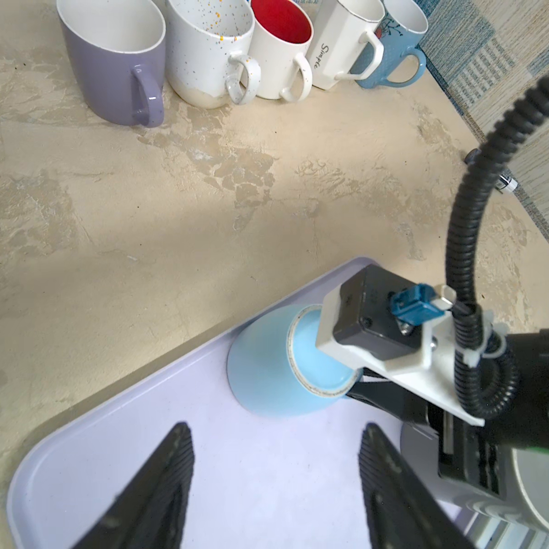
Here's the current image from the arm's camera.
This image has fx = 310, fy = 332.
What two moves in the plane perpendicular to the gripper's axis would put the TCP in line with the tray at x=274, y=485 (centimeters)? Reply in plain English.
To center the tray at x=274, y=485 on the tool axis, the gripper moves 0.2 cm to the left and 18.7 cm down.

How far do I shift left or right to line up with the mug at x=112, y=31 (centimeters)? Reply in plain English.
Lining my fingers up with the mug at x=112, y=31 takes a sideways move of 16.6 cm to the left.

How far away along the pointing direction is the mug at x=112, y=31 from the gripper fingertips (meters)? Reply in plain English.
The gripper's remaining advance to be level with the mug at x=112, y=31 is 0.323 m.

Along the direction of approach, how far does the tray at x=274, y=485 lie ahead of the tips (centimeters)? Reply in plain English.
Projected onto the approach axis, the distance from the fingertips to the tray at x=274, y=485 comes to 9.4 cm.

